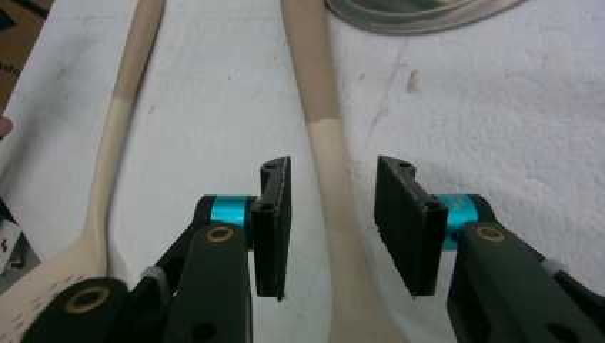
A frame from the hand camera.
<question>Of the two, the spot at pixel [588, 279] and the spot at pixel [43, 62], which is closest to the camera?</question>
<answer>the spot at pixel [588, 279]</answer>
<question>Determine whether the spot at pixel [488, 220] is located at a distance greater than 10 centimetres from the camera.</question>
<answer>nope</answer>
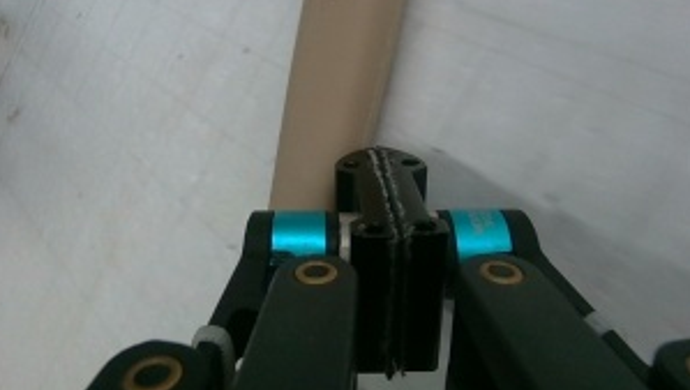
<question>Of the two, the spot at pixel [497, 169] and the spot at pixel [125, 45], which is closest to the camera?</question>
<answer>the spot at pixel [497, 169]</answer>
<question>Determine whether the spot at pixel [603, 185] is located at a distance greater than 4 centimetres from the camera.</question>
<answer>yep</answer>
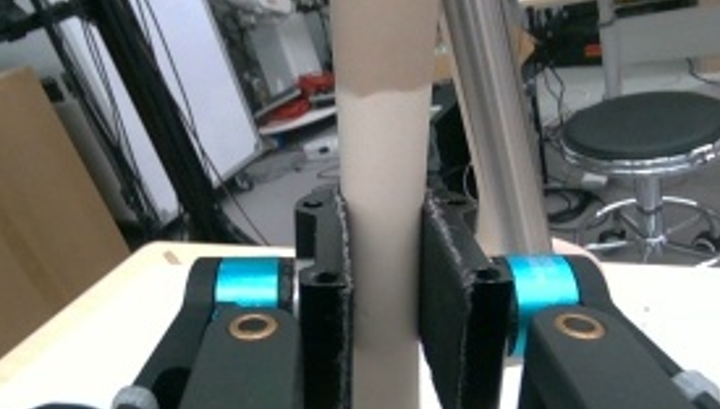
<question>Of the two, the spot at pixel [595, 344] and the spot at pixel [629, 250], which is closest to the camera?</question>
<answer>the spot at pixel [595, 344]</answer>
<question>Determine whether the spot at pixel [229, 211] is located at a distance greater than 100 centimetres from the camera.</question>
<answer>yep</answer>
